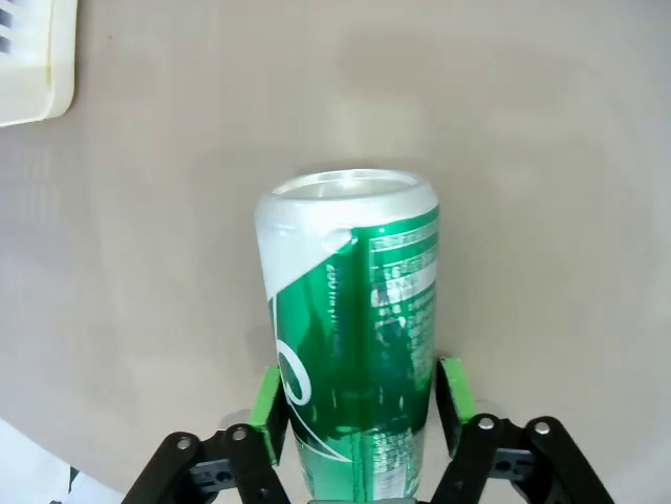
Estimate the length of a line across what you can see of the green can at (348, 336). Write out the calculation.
Real size ~ 4.6 cm
Endpoints: (275, 336), (434, 336)
Apparent size = 434 - 275 = 159 px
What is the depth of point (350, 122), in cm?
12.1
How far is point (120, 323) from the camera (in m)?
0.195
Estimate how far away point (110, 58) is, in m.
0.129
